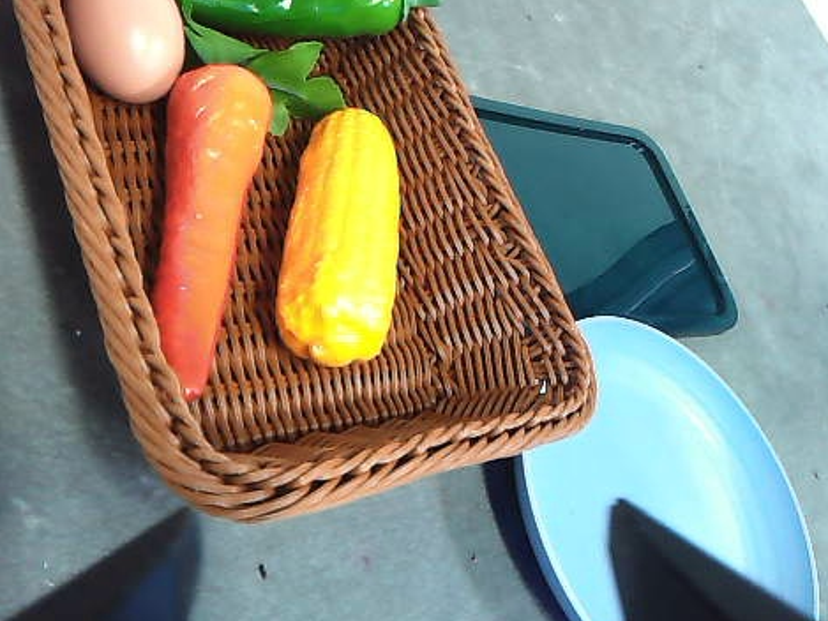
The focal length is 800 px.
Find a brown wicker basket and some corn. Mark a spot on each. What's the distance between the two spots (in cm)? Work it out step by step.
Brown wicker basket: pixel (535, 394), depth ≈ 33.3 cm
Corn: pixel (343, 233), depth ≈ 30.6 cm
Offset in the image plane ≈ 10.1 cm
Depth offset = 33.3 - 30.6 = 2.7 cm
Distance = √(offset in the image plane² + depth offset²) = √(10.1² + 2.7²) = 10.5 cm
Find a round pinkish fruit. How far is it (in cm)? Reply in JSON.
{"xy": [124, 27], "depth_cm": 30.8}
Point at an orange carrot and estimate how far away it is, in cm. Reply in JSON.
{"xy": [209, 217], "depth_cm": 29.5}
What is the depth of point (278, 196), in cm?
36.3
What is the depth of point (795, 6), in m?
1.02
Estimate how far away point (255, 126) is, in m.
0.32
